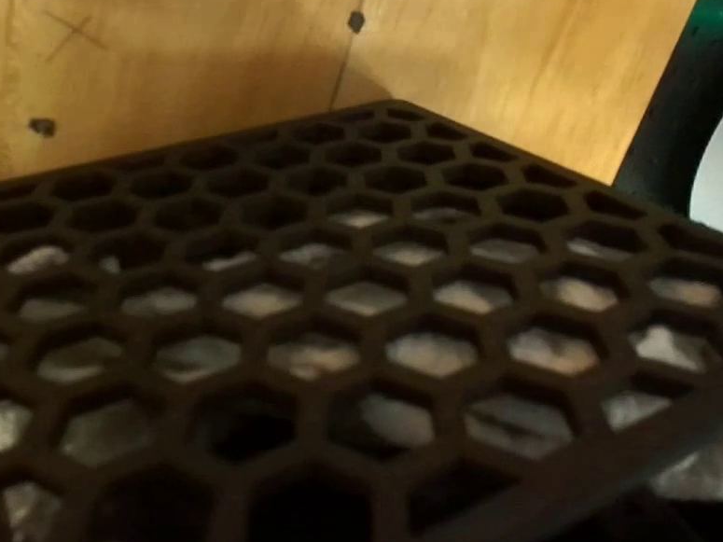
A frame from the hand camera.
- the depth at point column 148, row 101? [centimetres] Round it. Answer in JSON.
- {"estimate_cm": 17}
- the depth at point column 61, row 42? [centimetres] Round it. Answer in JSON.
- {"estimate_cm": 15}
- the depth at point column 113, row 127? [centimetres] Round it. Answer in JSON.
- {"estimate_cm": 16}
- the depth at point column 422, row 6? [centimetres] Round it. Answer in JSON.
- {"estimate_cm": 20}
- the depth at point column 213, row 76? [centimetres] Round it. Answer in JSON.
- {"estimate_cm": 17}
